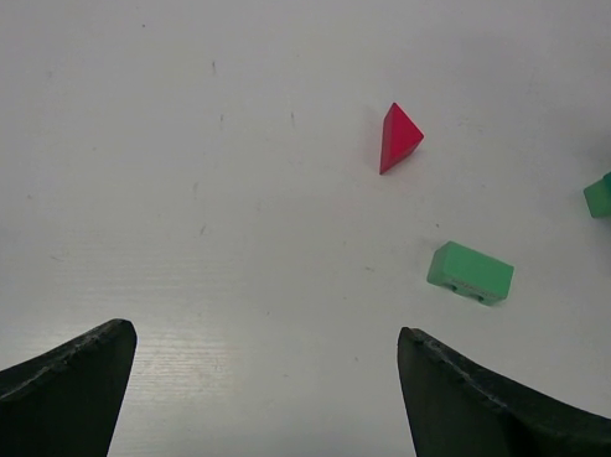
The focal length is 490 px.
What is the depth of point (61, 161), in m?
0.397
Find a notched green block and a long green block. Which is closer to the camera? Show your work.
Notched green block: at (474, 275), depth ≈ 39.1 cm
Long green block: at (600, 195), depth ≈ 44.2 cm
Depths: 39.1 < 44.2
Closer: notched green block
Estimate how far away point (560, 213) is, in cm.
45.2
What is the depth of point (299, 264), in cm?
40.4
